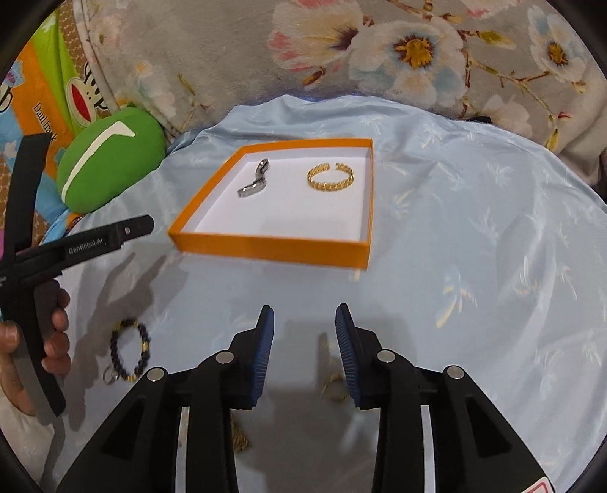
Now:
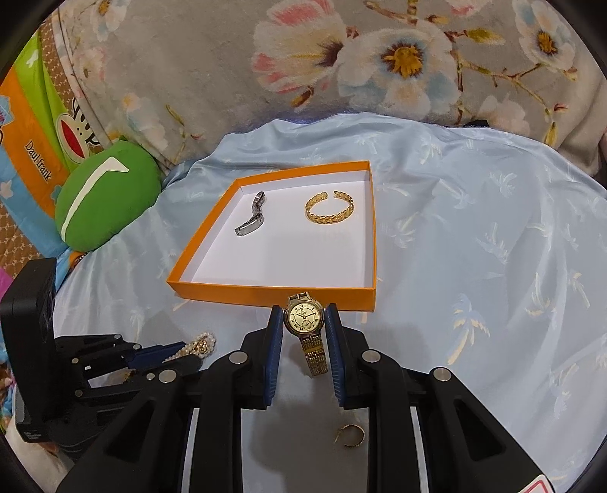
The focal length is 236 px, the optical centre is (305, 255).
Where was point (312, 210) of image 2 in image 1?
[313, 178]
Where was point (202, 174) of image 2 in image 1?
[208, 142]
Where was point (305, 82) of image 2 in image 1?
[317, 63]
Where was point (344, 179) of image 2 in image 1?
[346, 154]
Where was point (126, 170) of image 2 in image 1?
[132, 134]
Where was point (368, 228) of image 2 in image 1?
[366, 198]
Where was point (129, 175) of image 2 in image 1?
[135, 140]
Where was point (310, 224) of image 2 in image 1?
[311, 190]
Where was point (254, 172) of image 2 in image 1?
[260, 141]
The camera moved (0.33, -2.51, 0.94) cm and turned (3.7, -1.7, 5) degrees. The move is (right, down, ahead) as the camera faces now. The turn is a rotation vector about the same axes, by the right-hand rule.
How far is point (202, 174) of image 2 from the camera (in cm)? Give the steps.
Same point in image 1: (208, 142)
Lens distortion: too large to triangulate
Depth by eye ≈ 43.9 cm
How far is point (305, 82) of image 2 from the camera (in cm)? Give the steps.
Same point in image 1: (317, 63)
Lens distortion: too large to triangulate
Depth by eye ≈ 33.3 cm
